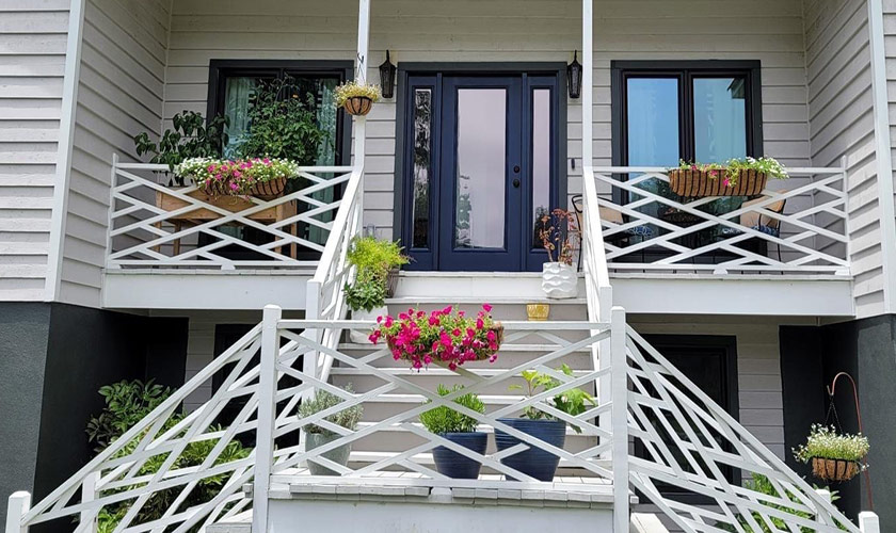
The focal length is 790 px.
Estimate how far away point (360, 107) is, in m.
5.891
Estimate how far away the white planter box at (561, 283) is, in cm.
586.3
